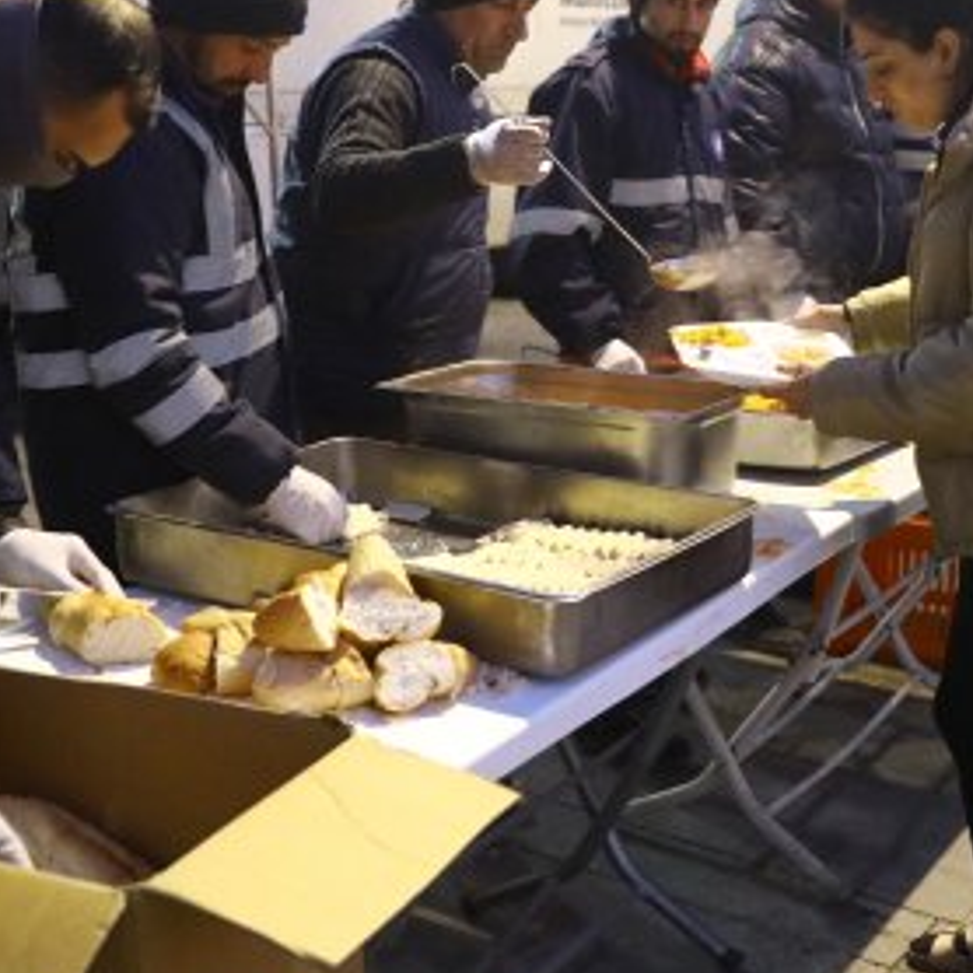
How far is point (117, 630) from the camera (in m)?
2.170
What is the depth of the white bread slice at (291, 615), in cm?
204.3
